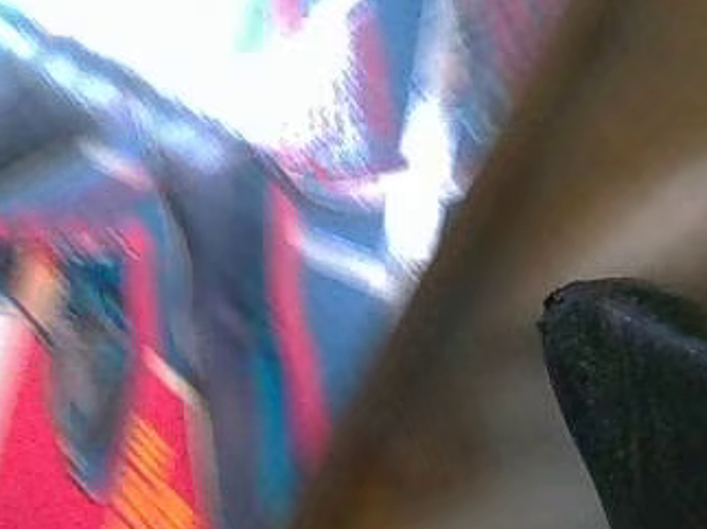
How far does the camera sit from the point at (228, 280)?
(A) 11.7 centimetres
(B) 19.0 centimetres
A
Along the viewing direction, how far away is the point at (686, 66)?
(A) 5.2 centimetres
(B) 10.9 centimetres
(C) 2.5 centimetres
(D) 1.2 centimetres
B
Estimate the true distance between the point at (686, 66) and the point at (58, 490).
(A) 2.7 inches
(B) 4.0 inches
B
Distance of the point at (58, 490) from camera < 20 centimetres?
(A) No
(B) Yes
B
